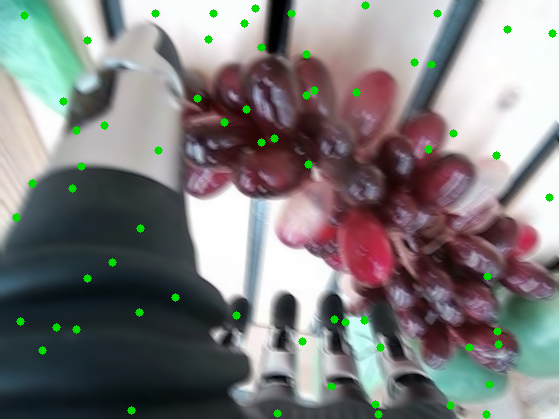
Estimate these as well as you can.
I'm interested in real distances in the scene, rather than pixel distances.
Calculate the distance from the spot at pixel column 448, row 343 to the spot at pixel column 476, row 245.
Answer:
~7 centimeters
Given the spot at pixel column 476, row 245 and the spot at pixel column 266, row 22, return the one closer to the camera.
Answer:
the spot at pixel column 266, row 22
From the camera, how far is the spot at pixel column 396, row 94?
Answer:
~14 centimeters
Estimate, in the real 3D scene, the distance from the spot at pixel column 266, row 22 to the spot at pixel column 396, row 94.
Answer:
~7 centimeters
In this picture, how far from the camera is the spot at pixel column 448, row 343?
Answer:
~20 centimeters
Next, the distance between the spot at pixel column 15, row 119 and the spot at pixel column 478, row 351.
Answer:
~30 centimeters
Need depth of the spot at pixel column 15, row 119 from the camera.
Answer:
~19 centimeters
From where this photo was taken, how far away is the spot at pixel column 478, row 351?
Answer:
~19 centimeters
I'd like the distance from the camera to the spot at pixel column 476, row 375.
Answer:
~28 centimeters
